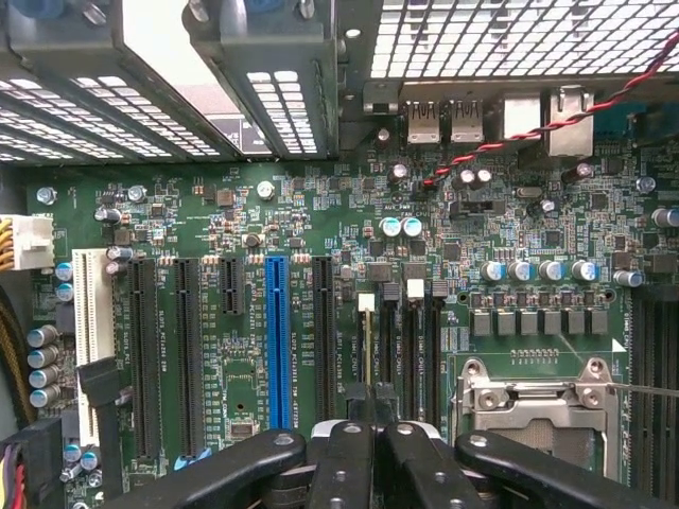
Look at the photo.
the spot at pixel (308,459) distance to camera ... 98 millimeters.
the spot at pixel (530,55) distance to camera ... 133 millimeters.
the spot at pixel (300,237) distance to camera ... 190 millimeters.
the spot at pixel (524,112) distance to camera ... 159 millimeters.
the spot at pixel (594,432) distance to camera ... 188 millimeters.
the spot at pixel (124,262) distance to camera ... 186 millimeters.
